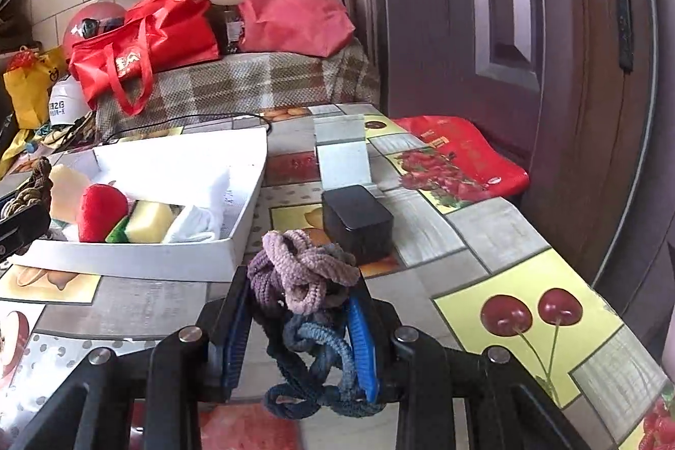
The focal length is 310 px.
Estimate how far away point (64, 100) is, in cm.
66.6
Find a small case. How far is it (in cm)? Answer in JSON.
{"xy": [355, 223], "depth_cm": 20.9}
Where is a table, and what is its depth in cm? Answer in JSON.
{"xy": [505, 236], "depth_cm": 21.0}
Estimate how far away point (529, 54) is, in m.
0.391
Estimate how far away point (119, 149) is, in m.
0.395
